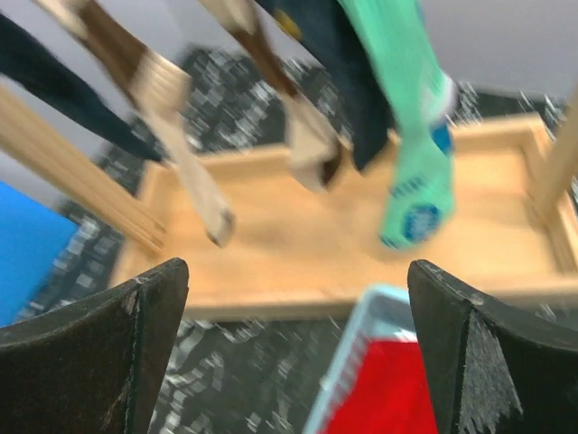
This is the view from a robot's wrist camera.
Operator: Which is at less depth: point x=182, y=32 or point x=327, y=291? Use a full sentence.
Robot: Looking at point x=182, y=32 and point x=327, y=291, the camera sits closer to point x=327, y=291.
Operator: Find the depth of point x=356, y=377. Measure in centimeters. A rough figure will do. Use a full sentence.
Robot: From the look of it, point x=356, y=377 is 41 centimetres from the camera.
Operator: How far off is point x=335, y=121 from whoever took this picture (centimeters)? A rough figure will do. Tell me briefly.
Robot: Point x=335, y=121 lies at roughly 64 centimetres from the camera.
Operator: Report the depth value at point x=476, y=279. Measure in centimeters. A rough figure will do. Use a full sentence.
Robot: The estimated depth of point x=476, y=279 from the camera is 45 centimetres.
